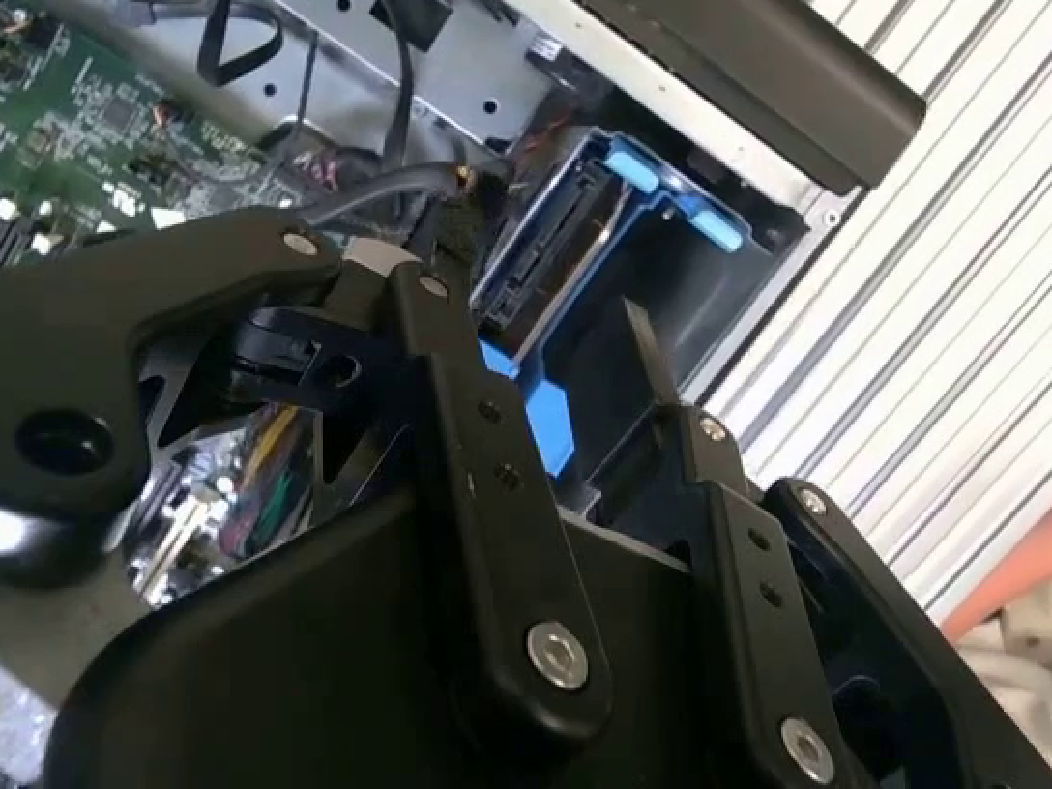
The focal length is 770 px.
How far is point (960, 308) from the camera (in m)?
0.403
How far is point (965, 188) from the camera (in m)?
0.386
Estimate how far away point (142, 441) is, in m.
0.067
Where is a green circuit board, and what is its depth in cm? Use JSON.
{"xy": [58, 122], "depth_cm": 34.4}
